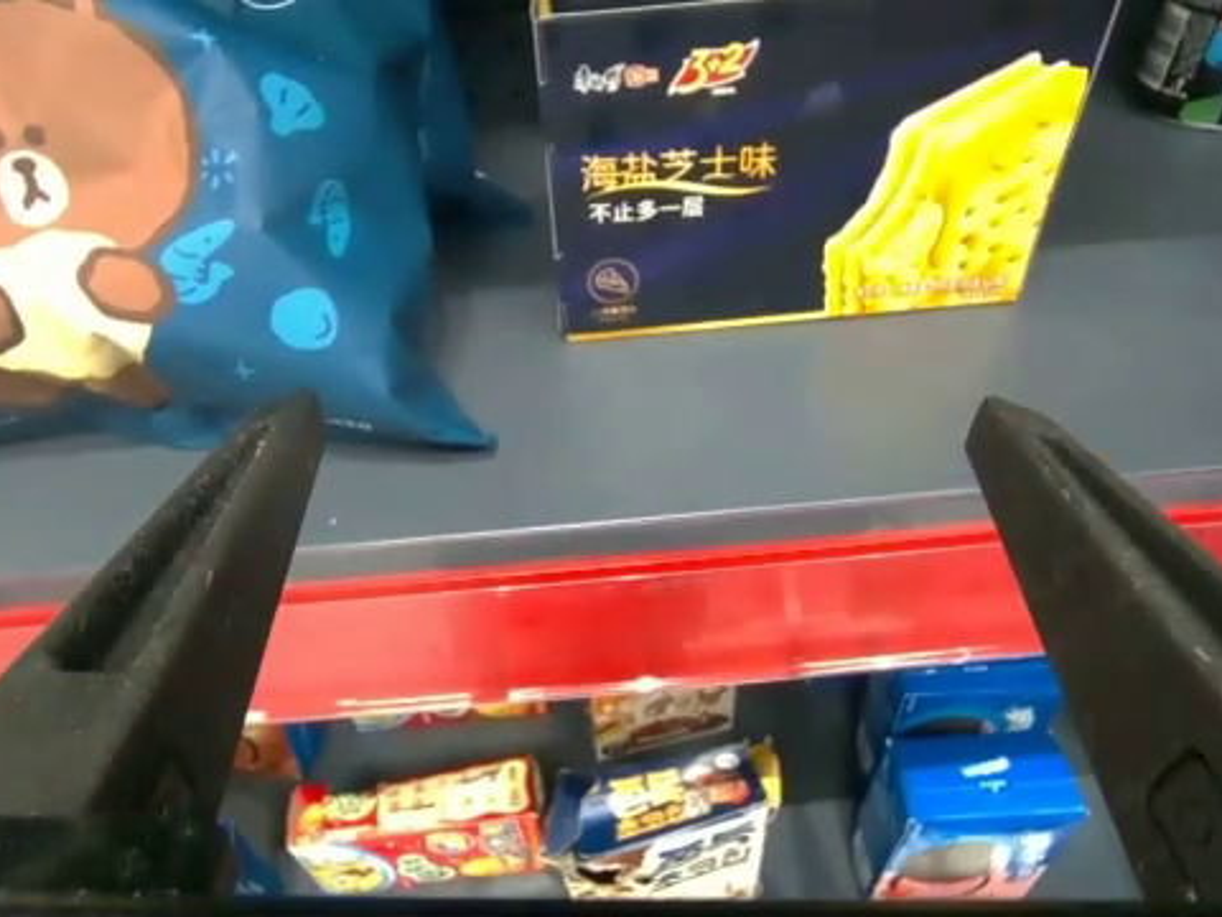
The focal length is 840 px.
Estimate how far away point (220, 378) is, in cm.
23.7
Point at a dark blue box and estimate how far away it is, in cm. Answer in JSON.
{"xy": [823, 166], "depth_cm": 25.9}
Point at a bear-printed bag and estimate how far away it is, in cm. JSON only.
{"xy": [100, 217], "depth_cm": 22.0}
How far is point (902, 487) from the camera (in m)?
0.240
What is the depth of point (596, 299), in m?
0.286
